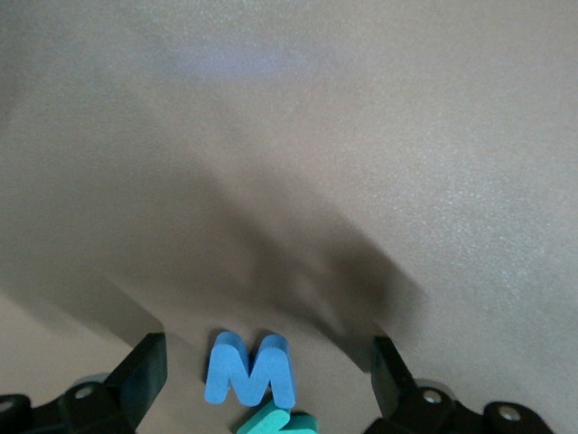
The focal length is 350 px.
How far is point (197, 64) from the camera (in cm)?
11.3
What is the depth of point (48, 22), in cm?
11.1
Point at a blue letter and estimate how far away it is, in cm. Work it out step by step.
Position in the image: (229, 370)
Endpoints: (209, 367), (292, 372)
Span in the image = √((292 - 209)² + (372 - 367)²) = 83 px
True span ≈ 3.4 cm
Depth = focal length × true span / span in the image = 350 × 3.4 / 83 = 14.3 cm
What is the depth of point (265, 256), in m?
0.13
